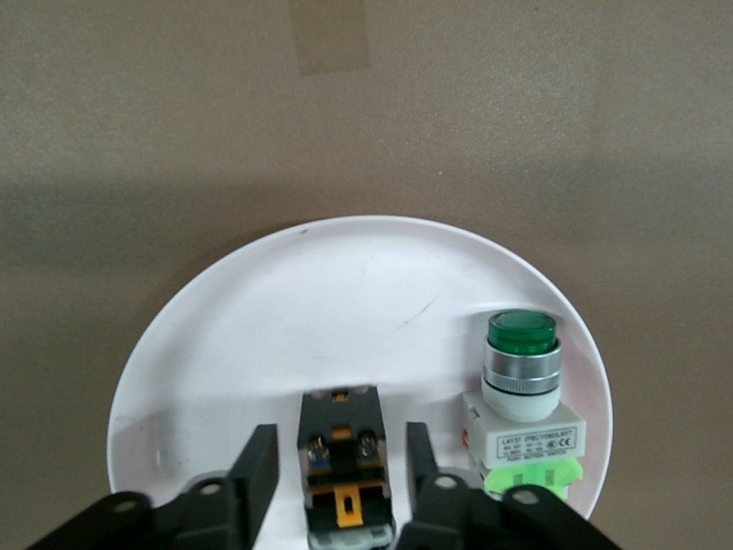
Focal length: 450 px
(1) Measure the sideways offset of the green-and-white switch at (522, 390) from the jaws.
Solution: Right by 6.2 cm.
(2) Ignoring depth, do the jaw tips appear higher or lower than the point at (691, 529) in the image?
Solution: Higher.
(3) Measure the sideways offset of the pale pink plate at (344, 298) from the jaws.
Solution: Right by 0.1 cm.
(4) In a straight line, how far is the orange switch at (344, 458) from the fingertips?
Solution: 1.7 cm.
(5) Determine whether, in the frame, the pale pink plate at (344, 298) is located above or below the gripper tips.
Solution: Above.
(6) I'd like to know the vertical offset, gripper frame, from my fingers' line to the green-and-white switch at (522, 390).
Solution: Up by 2.6 cm.
